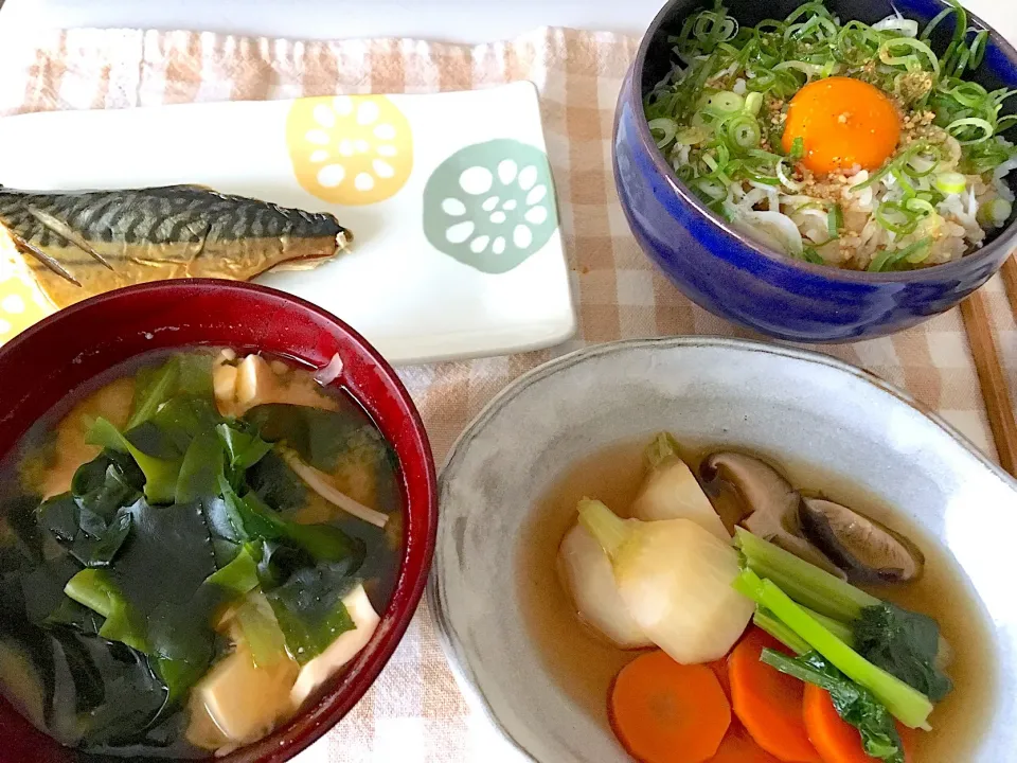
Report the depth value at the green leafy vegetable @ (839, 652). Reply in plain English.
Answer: 31.9 cm.
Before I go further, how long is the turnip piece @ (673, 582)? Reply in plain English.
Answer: 5.4 cm end to end.
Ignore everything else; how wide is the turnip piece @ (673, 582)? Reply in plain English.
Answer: Probably around 3.1 cm.
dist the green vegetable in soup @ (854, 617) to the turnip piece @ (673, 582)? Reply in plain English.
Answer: They're about 5.1 cm apart.
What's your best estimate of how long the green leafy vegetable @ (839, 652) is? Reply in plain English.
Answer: It measures roughly 6.2 cm.
